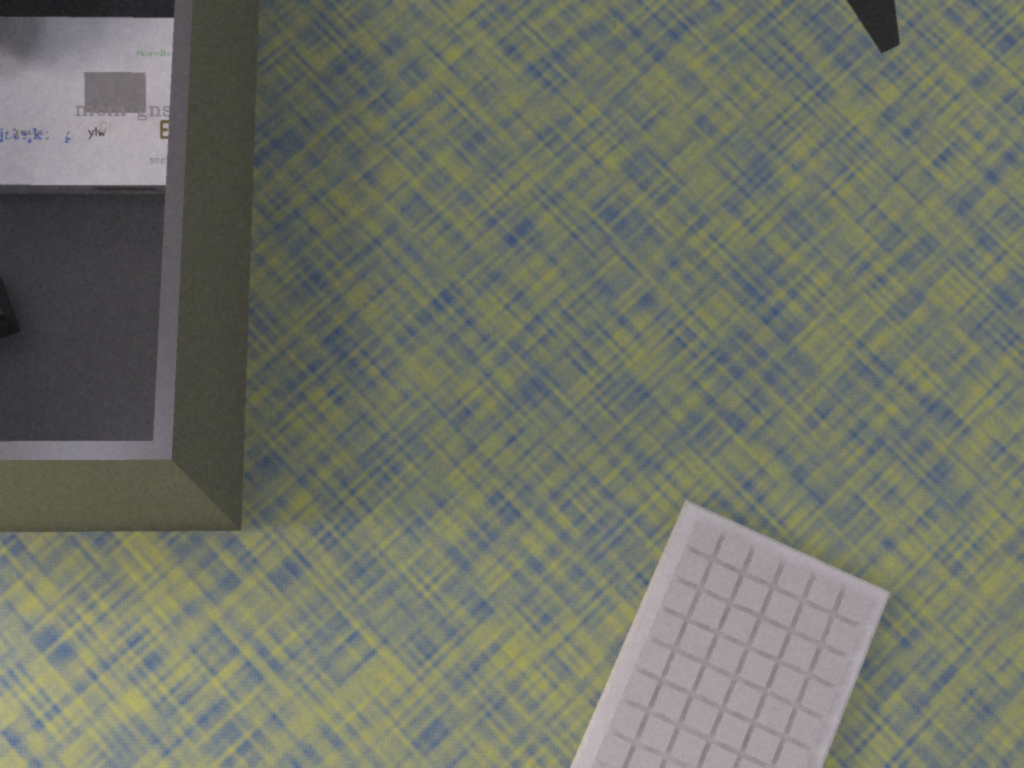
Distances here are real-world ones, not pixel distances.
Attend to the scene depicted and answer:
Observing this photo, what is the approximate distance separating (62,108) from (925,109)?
53.6 cm

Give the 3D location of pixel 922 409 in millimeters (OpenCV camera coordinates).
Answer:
(251, 16, 910)

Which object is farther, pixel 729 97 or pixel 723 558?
pixel 729 97

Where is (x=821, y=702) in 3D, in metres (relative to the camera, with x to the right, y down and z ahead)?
(0.177, 0.182, 0.848)

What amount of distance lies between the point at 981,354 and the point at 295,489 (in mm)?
429

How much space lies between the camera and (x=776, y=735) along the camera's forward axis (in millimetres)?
846

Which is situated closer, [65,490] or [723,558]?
[65,490]

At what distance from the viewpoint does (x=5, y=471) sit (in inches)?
27.05

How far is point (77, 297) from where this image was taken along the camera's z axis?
905 millimetres

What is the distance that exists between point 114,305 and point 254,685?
24.5cm

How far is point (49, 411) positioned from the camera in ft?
2.910

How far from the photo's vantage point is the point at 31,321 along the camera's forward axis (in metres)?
0.900

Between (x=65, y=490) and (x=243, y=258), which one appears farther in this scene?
(x=243, y=258)

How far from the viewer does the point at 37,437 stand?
883 mm

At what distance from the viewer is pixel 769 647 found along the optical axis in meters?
0.855

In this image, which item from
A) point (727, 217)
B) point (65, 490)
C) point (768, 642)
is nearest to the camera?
point (65, 490)

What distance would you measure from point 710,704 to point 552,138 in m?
0.363

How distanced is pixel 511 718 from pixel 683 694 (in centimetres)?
10.0

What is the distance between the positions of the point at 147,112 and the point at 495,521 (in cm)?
31.3

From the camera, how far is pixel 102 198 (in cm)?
92.0

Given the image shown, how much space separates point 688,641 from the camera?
85.4cm

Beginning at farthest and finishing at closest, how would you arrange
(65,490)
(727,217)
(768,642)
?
1. (727,217)
2. (768,642)
3. (65,490)

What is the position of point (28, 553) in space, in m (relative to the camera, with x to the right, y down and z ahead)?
(-0.283, 0.099, 0.869)
